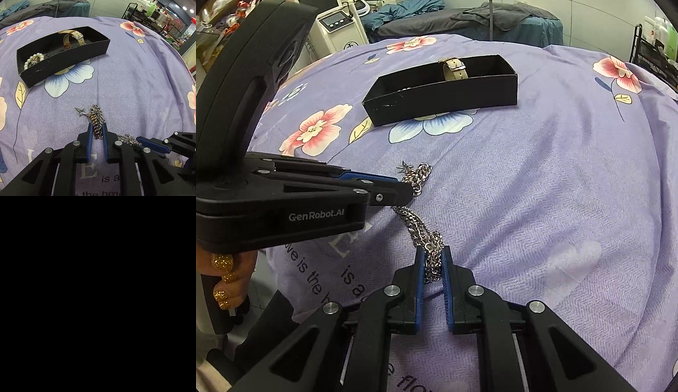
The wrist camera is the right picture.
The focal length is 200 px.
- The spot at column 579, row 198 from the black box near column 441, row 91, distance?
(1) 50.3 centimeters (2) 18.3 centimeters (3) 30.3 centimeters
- 2
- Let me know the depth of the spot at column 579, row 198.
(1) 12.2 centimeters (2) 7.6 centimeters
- 1
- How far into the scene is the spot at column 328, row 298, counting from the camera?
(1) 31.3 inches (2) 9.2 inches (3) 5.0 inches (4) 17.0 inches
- 3
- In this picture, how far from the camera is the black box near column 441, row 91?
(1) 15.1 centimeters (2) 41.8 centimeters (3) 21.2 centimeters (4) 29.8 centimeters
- 3
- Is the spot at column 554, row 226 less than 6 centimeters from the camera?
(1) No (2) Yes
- 1
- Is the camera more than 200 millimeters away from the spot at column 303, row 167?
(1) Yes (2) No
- 2
